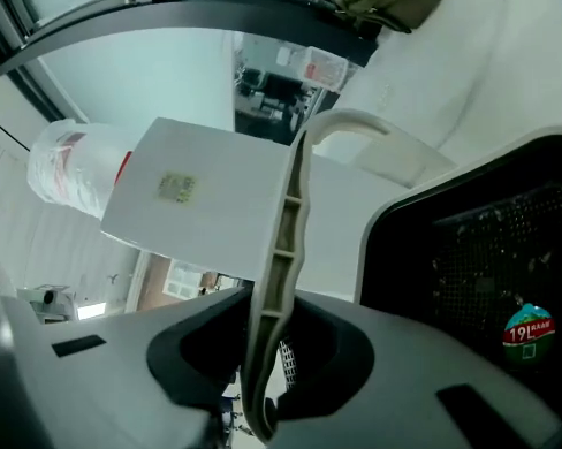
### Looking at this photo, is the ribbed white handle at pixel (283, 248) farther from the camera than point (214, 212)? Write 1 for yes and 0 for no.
0

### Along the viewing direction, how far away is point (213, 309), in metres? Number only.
0.079

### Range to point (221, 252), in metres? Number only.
0.268

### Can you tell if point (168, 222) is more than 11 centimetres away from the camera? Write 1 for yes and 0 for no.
1

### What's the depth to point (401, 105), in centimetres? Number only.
23.5

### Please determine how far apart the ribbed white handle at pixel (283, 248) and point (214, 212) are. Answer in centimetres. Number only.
21.7

